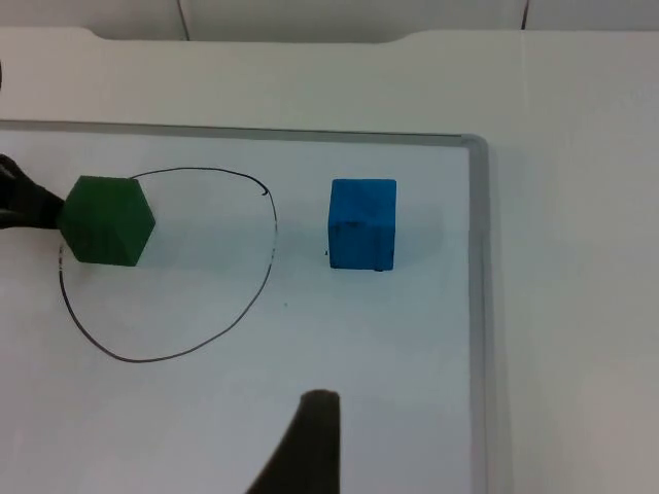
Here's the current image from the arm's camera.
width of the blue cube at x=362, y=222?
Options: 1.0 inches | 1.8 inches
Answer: 1.8 inches
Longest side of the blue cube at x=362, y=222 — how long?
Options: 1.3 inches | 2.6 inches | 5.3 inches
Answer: 2.6 inches
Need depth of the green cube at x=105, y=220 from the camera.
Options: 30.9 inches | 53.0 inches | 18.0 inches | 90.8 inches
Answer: 18.0 inches
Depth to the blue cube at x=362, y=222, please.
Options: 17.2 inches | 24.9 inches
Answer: 17.2 inches
